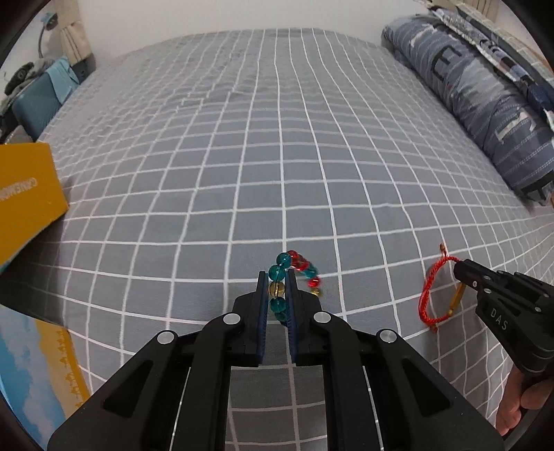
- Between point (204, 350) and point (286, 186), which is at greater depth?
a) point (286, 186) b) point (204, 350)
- a
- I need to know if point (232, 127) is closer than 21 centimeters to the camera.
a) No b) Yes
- a
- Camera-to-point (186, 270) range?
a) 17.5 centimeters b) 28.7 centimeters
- a
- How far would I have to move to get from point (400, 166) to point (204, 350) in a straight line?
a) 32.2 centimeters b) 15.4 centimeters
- a
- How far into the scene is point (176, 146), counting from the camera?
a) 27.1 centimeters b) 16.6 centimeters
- a
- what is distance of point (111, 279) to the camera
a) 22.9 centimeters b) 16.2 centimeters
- b
